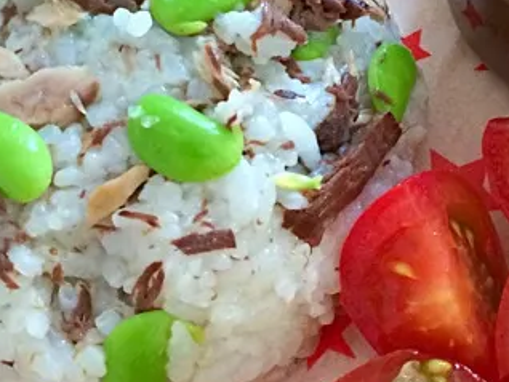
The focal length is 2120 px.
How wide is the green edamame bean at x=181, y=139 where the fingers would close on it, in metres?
0.010 m
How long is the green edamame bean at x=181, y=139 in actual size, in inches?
0.6 in
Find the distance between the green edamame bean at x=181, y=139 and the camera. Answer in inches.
11.0 in
